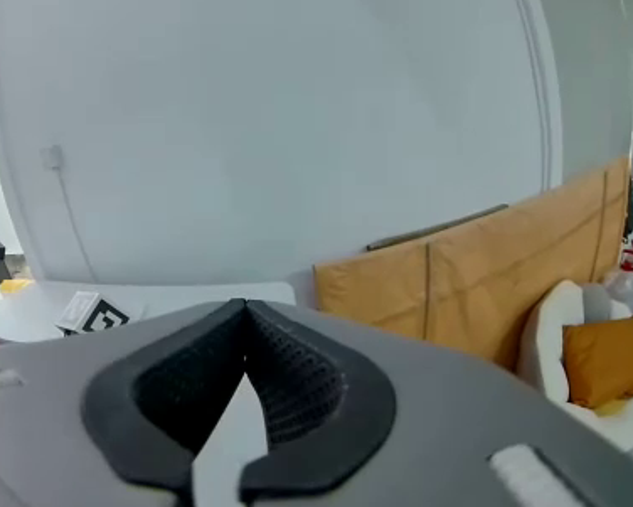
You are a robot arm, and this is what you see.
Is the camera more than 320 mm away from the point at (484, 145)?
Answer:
Yes.
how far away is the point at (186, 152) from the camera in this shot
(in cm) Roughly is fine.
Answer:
The camera is 64 cm from the point at (186, 152).
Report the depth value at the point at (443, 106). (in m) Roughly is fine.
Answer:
It's 0.71 m away.
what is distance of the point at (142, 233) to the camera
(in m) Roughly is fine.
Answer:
That's 0.73 m.
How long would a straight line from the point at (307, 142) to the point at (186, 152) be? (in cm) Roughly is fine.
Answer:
That's roughly 37 cm.
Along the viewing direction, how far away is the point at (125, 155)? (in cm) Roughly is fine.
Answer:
It's 60 cm away.
